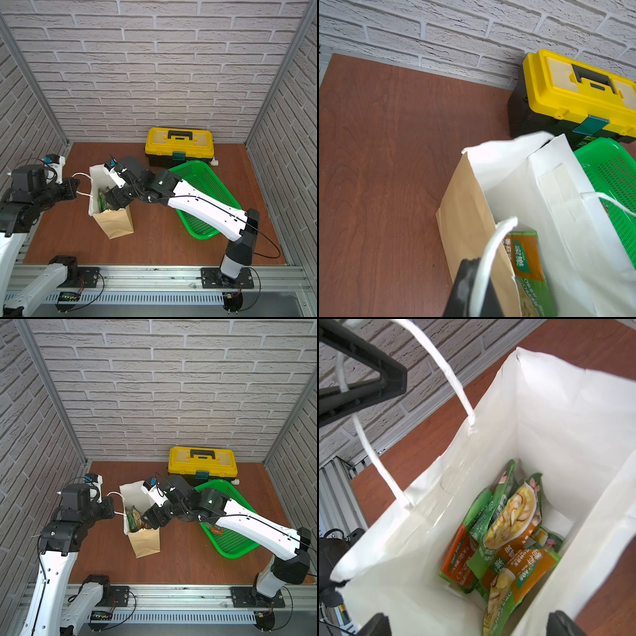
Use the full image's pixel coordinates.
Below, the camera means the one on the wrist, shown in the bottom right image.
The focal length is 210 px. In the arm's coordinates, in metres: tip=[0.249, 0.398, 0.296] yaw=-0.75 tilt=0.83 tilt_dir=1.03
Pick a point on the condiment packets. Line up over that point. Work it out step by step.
Condiment packets: at (505, 542)
Spot straight below the gripper: (504, 603)
Gap right in the picture ≈ 0.002 m
Gap up in the picture ≈ 0.066 m
Picture right, in the arm's axes = (cos(yaw), sin(yaw)) = (cos(-0.75), sin(-0.75)) = (0.732, -0.682)
Picture up, in the arm's axes = (-sin(yaw), cos(yaw)) = (0.682, 0.732)
Move = gap right · picture right + gap up · picture up = 0.002 · (0.732, -0.682) + 0.066 · (0.682, 0.732) = (0.046, 0.047) m
Target = tip + move = (0.249, 0.398) + (0.046, 0.047) = (0.295, 0.445) m
Distance to move = √(0.046² + 0.047²) = 0.066 m
Already lined up (within 0.02 m)? 0.066 ≥ 0.02, so no
